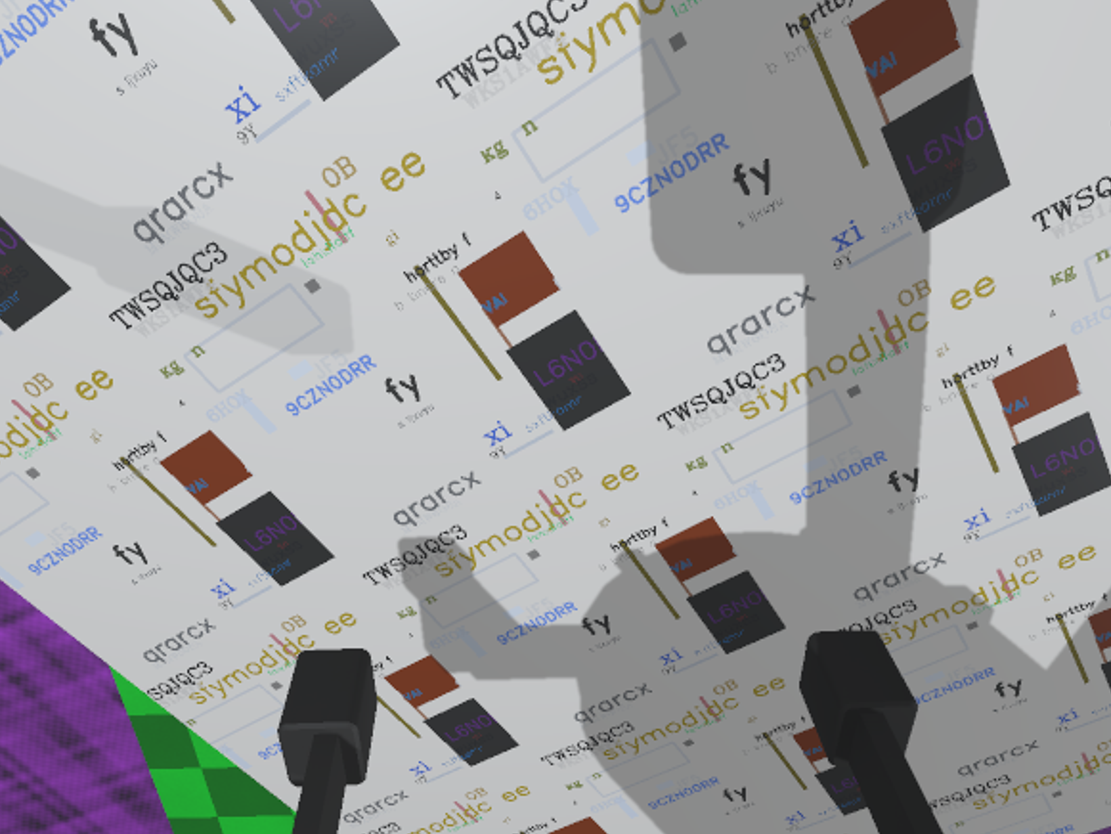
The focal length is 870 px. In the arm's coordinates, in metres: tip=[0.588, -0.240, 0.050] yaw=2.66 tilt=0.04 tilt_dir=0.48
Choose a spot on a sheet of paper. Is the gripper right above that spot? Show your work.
Sheet of paper: pixel (559, 398)
Spot straight below the gripper: (572, 497)
Error right in the image ~ -0.002 m
Error up in the image ~ 0.021 m
Image right, in the arm's axes = (cos(yaw), sin(yaw)) = (cos(2.66), sin(2.66)) = (-0.886, 0.463)
Image up, in the arm's axes = (-sin(yaw), cos(yaw)) = (-0.463, -0.886)
Move = error right * image right + error up * image up = -0.002 * (-0.886, 0.463) + 0.021 * (-0.463, -0.886) = (-0.008, -0.020) m
Goal = tip + move = (0.588, -0.240) + (-0.008, -0.020) = (0.580, -0.260) m
Distance to move = sqrt((-0.008)**2 + (-0.020)**2) = 0.022 m
Lined up (within 0.02 m)? 0.022 >= 0.02, so no
